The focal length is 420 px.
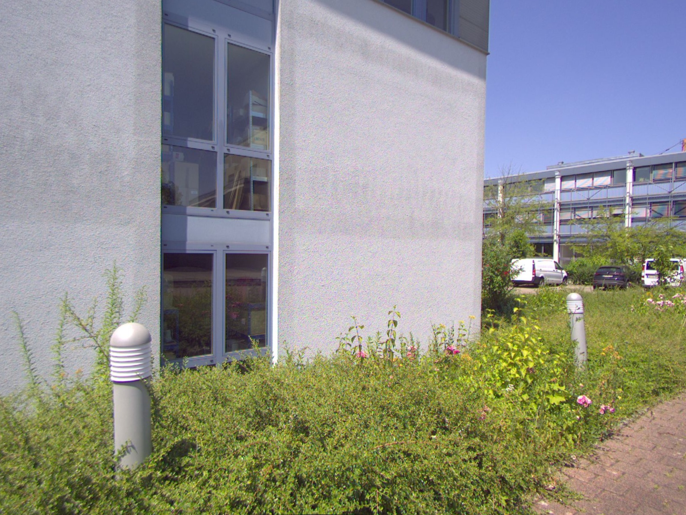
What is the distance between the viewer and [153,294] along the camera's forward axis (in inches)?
228

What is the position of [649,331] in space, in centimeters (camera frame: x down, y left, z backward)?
(101, -436, -626)

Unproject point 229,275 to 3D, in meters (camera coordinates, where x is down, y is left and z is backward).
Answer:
(0.36, 2.36, -8.62)

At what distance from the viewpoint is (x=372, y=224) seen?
834 cm

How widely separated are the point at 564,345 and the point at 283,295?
13.7ft

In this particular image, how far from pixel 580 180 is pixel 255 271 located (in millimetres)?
49613

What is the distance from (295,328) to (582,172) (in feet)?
142

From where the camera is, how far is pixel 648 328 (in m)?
6.43

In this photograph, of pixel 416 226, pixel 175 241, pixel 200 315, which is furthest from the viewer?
pixel 200 315

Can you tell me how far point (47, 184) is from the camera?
498 centimetres

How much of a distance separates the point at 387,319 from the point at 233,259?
11.1 ft

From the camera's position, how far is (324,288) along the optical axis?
25.1 feet

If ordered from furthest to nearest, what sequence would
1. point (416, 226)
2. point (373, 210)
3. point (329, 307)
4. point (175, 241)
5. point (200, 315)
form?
1. point (200, 315)
2. point (416, 226)
3. point (373, 210)
4. point (329, 307)
5. point (175, 241)

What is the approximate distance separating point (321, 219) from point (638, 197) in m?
41.0

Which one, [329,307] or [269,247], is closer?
[269,247]

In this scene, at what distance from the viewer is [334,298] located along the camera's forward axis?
7.80 m

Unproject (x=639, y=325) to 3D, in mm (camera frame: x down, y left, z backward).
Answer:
(1064, -4792, -7121)

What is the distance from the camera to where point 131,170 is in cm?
558

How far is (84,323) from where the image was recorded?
5.27 meters

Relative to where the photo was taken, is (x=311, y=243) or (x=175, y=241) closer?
(x=175, y=241)

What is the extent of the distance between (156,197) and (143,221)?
0.38m

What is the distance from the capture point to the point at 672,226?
36193mm

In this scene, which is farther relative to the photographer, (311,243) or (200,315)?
(200,315)
